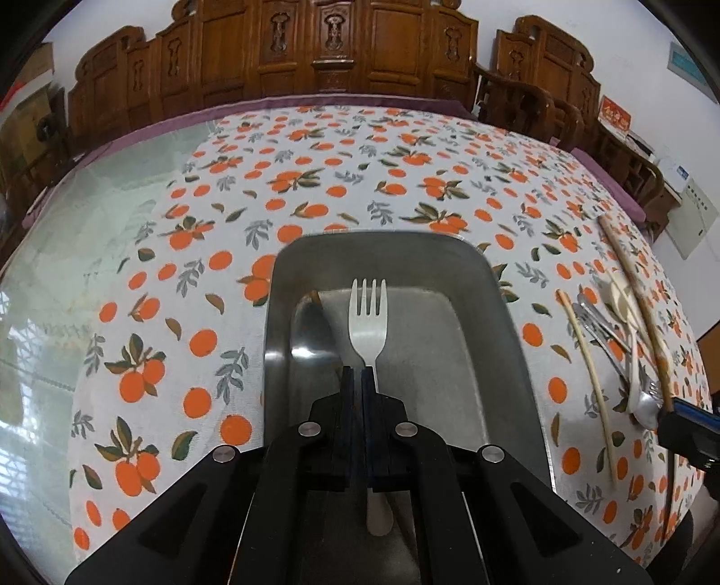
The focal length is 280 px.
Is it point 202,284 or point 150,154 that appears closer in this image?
point 202,284

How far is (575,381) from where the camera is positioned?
166mm

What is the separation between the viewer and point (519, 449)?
0.365 feet

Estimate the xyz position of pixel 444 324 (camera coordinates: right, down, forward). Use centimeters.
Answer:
(5.9, 1.3, 18.5)

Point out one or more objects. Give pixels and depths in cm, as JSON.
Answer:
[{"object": "metal spoon", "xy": [311, 328], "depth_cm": 16.4}, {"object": "white fork", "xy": [369, 324], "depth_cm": 17.1}]

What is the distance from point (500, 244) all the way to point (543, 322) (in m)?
0.089

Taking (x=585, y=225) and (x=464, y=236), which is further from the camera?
(x=585, y=225)

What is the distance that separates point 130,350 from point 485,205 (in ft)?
1.213

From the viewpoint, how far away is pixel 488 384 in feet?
0.493

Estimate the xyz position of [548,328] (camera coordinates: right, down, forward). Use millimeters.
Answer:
(158, 19, 192)

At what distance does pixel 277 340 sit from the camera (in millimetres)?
139

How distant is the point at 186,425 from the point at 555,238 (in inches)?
15.44

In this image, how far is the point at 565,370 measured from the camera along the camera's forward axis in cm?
17.1

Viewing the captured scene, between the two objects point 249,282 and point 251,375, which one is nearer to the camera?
point 251,375

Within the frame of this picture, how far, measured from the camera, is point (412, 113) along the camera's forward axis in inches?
17.46

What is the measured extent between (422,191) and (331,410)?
10.04 inches

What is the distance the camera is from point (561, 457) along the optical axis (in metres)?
0.134

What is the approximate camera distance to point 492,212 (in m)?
0.269
